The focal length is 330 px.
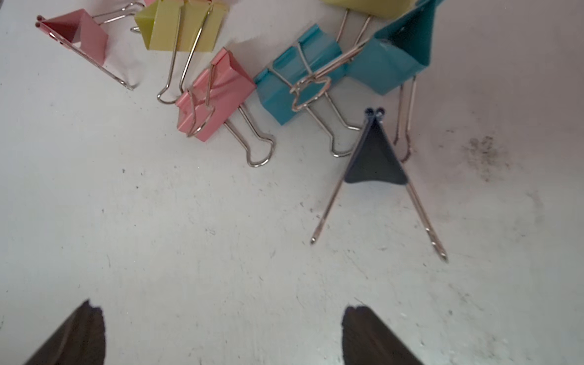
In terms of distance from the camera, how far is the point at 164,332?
225mm

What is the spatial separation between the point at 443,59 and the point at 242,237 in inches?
5.83

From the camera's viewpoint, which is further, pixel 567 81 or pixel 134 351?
pixel 134 351

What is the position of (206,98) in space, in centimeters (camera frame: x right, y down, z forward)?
(-5.3, -4.8, 19.2)

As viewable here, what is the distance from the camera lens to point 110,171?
0.232 m

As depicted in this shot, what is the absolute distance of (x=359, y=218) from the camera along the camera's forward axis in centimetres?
19.9

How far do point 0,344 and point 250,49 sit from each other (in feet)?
0.999

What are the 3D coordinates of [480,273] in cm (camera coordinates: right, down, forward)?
(9.0, 4.0, 19.0)

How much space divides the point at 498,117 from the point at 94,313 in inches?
7.68

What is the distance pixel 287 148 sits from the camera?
0.675ft

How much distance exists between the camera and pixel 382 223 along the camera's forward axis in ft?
0.647

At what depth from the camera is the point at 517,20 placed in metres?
0.183

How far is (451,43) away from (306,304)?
156mm

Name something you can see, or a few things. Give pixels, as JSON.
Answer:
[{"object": "dark blue clip", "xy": [376, 159]}]

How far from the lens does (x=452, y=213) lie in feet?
0.627

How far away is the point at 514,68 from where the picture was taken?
0.603 feet

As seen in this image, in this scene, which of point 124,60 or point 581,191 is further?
point 124,60

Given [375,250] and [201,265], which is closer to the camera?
[375,250]
